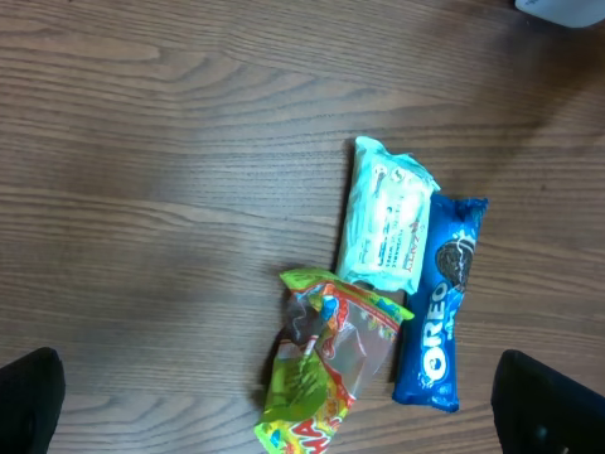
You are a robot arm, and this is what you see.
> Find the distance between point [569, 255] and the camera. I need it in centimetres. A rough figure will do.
43 cm
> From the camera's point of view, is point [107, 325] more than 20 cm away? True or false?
true
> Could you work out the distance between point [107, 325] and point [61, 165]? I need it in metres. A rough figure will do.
0.13 m
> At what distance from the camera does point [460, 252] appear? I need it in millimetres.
354 mm
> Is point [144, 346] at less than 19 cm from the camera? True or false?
false
